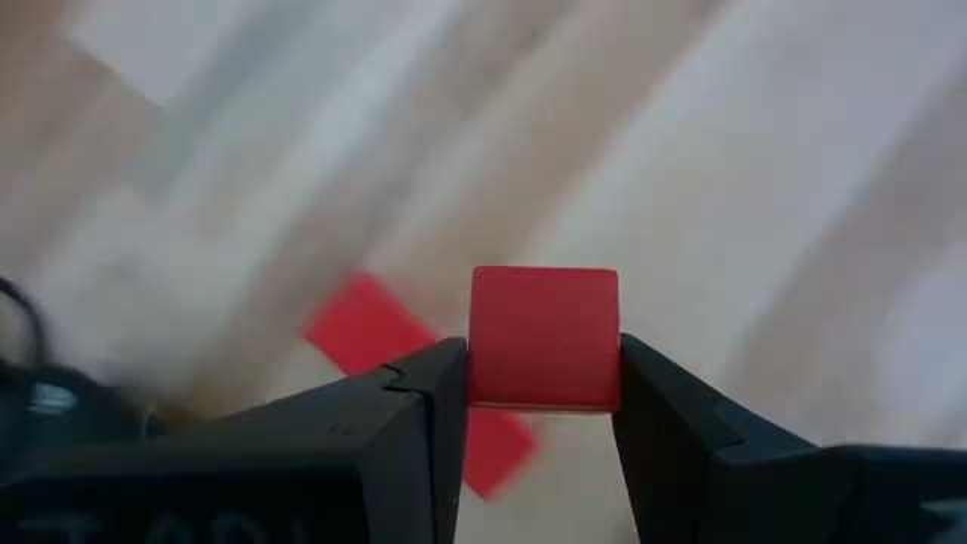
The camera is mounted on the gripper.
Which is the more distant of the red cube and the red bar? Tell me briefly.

The red bar, by depth.

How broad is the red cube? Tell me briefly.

30 mm, roughly.

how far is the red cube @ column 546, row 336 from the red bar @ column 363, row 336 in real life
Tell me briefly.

Close to 98 mm.

